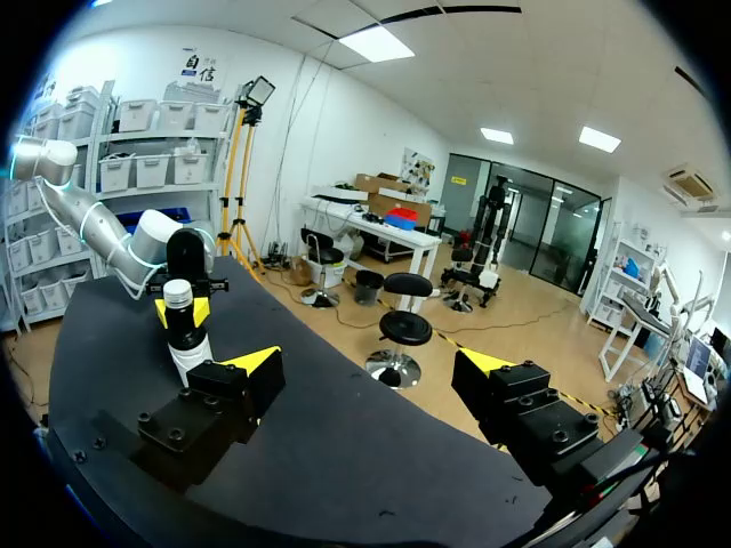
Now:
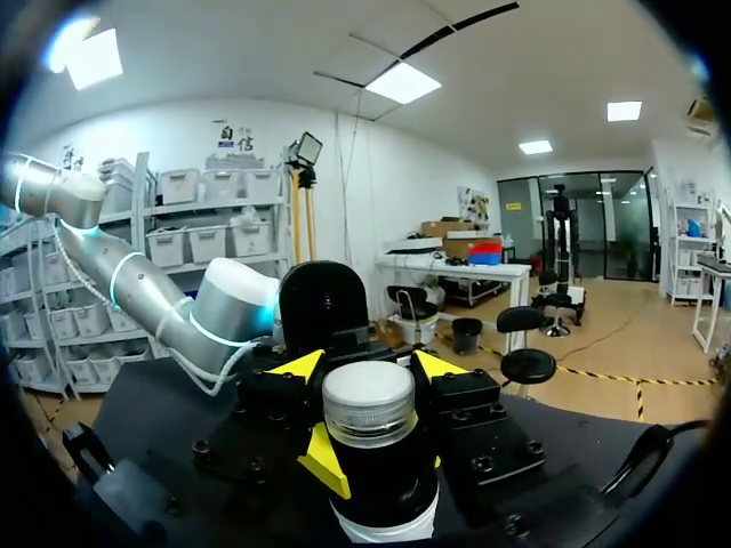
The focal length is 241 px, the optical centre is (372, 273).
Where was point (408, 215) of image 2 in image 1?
[345, 163]
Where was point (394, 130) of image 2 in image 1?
[357, 82]
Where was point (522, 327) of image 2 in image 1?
[409, 292]
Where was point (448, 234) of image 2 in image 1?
[379, 190]
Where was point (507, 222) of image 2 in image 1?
[448, 192]
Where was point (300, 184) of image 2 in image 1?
[245, 121]
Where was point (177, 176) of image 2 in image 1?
[136, 106]
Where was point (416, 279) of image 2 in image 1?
[333, 225]
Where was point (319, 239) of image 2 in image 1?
[252, 174]
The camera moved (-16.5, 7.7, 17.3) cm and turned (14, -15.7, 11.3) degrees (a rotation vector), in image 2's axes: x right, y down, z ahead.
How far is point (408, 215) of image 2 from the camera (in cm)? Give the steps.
In image 1: (345, 163)
Lens distortion: too large to triangulate
Estimated depth ~ 297.6 cm
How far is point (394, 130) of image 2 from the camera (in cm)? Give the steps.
In image 1: (357, 82)
Lens distortion: too large to triangulate
Estimated depth ~ 276.6 cm
